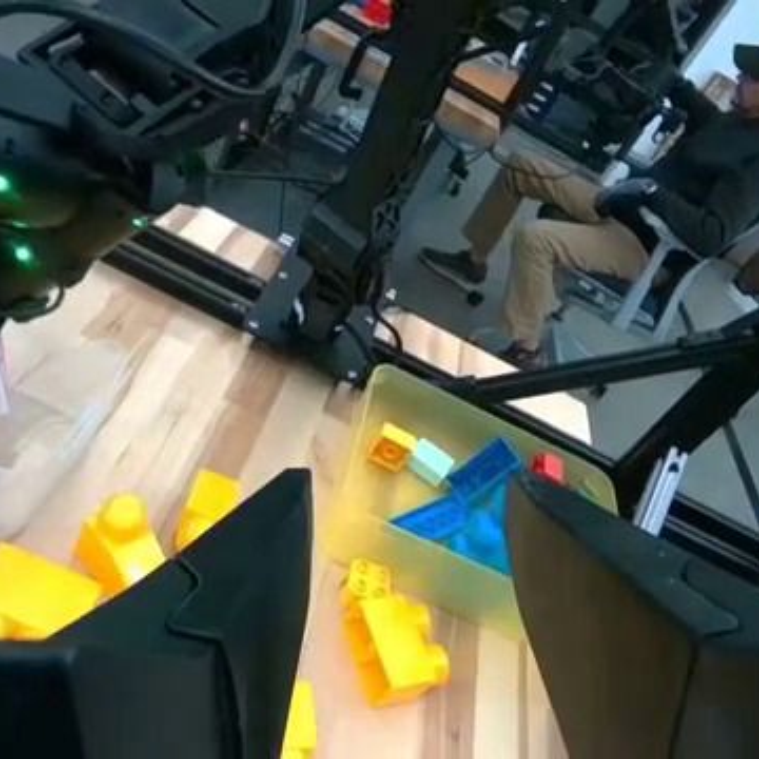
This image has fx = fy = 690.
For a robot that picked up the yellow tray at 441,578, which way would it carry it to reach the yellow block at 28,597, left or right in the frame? Left
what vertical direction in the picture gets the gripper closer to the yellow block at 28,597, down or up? Down
